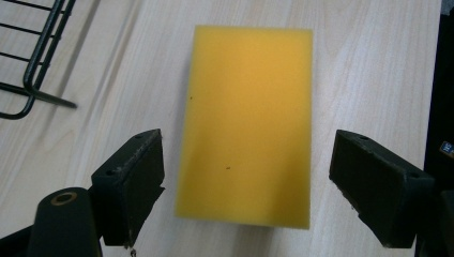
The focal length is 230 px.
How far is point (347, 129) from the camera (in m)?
0.156
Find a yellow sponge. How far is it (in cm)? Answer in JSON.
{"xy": [244, 178], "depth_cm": 12.0}
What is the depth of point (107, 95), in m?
0.169
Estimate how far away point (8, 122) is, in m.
0.169
